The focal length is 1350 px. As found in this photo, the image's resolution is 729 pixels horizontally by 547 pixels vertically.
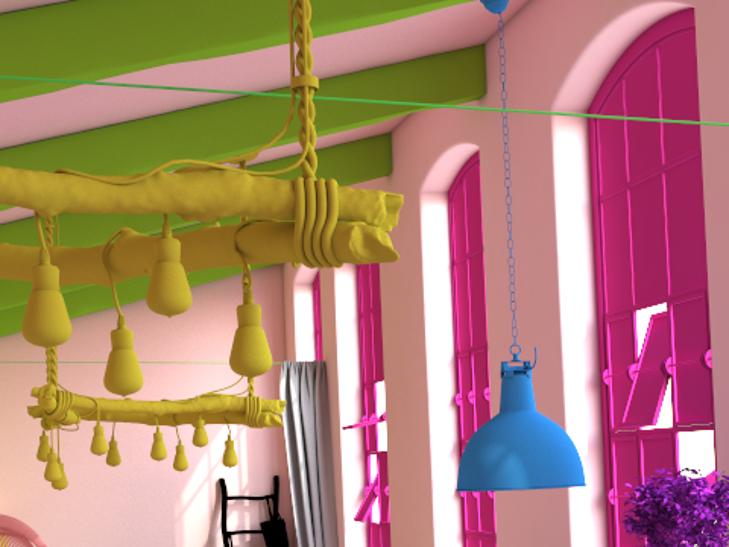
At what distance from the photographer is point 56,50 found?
502 centimetres

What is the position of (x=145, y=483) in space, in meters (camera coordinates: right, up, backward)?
(-2.09, -2.01, -12.97)

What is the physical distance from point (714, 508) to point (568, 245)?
90.1 inches

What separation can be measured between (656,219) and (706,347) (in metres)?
0.75

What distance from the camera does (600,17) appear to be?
6.10m

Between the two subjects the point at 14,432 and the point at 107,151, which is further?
the point at 14,432

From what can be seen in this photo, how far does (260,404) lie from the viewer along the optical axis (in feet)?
28.2

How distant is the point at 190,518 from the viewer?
13.0 meters

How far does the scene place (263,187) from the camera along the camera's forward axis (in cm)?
313

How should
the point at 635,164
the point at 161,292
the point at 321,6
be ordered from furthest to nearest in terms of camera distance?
1. the point at 635,164
2. the point at 321,6
3. the point at 161,292

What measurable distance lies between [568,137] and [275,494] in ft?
24.0

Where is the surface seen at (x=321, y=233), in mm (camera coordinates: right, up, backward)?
(-97, 90, -3122)

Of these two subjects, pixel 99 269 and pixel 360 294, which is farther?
pixel 360 294

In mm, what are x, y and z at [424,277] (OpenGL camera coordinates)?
(394, -26, -8850)

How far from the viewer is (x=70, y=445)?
12867mm

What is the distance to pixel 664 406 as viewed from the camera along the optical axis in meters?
14.6

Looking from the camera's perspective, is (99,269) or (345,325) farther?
(345,325)

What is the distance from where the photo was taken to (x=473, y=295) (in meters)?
8.52

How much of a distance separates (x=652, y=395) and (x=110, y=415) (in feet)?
14.9

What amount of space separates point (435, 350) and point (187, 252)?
5459 mm

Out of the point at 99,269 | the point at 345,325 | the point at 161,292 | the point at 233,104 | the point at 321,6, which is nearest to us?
the point at 161,292

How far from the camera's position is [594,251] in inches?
261

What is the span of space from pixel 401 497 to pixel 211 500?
418 centimetres
